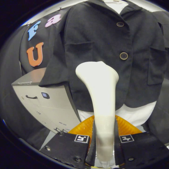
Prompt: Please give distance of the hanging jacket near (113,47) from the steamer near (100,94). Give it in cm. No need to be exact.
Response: 15 centimetres

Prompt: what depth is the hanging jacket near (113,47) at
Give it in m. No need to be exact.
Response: 0.17 metres

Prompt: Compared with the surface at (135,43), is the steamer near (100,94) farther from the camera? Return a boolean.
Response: false

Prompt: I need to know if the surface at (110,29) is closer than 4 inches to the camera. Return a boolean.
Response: false

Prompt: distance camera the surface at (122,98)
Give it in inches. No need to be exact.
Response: 8 inches

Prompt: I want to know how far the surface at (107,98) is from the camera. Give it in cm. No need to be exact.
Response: 12 centimetres

